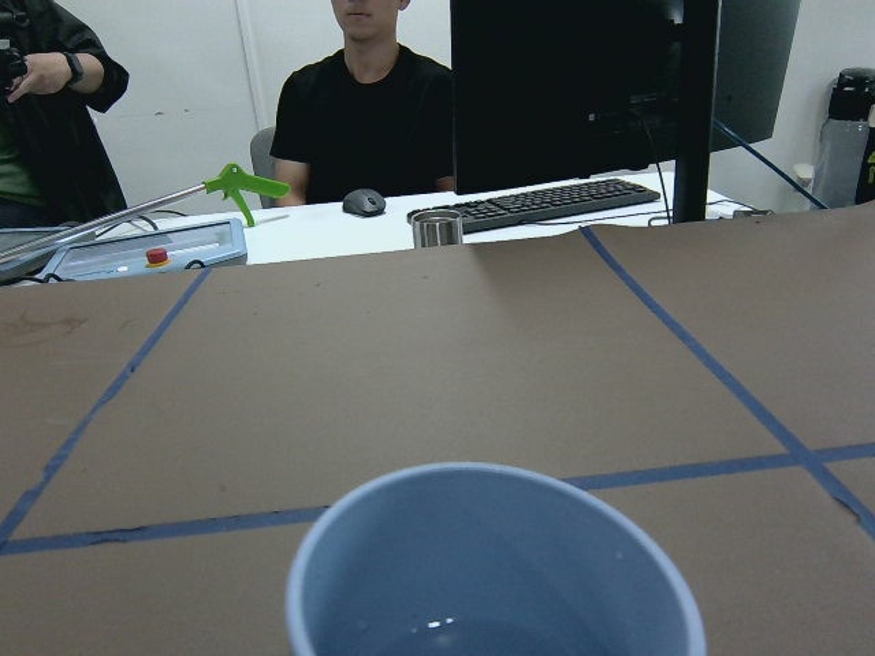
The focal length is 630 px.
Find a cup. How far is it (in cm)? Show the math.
Location: (435, 226)
Edge pixels: (414, 229), (461, 225)
Size in the image = sqrt((461 - 414)**2 + (229 - 225)**2) = 47 px
True size ~ 5.4 cm
Depth = focal length * true size / size in the image = 630 * 5.4 / 47 = 72.4 cm
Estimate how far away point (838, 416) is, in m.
0.347
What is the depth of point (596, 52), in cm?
71.7
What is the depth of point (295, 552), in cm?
28.3
